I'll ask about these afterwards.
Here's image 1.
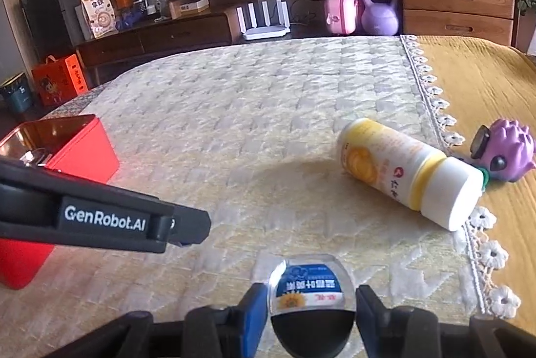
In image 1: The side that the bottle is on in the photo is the right.
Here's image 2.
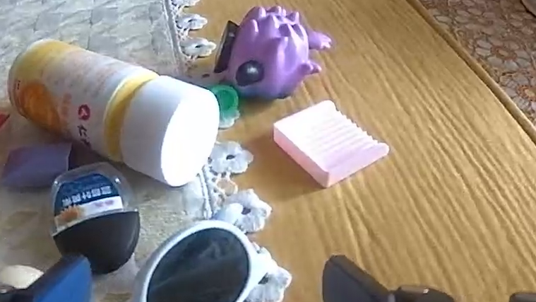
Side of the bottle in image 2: left.
